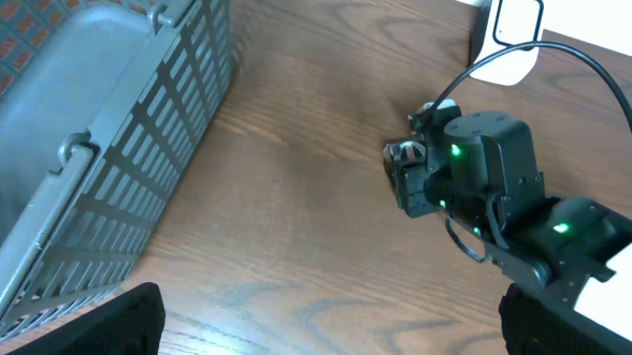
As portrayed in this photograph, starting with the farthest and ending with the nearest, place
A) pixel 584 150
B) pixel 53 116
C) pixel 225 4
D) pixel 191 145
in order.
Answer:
1. pixel 584 150
2. pixel 53 116
3. pixel 191 145
4. pixel 225 4

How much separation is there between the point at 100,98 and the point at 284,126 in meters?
0.257

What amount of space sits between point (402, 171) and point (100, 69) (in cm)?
44.4

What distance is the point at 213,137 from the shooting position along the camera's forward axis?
0.503 meters

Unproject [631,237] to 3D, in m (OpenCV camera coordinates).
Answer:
(0.232, 0.044, 0.245)

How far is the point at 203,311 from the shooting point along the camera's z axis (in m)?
0.442

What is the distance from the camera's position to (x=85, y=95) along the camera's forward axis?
0.491 m

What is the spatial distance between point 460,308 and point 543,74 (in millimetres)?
430

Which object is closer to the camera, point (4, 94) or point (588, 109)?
point (4, 94)

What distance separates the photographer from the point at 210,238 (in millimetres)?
466

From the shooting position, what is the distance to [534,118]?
567 mm

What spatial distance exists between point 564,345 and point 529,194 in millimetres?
267

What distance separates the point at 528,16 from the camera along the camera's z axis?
0.519 m

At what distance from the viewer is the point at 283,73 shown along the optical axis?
0.542 m

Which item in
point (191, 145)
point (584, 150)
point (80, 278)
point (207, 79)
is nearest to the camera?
point (80, 278)

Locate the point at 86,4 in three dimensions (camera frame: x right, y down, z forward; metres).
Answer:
(-0.329, -0.248, 0.510)

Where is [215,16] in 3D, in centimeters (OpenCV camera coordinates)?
(-9.4, -15.1, 33.1)

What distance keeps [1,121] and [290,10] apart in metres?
0.433

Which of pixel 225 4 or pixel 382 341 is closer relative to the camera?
pixel 225 4

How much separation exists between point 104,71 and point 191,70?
0.257 meters

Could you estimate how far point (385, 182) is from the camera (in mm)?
511

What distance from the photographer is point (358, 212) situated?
0.495 metres
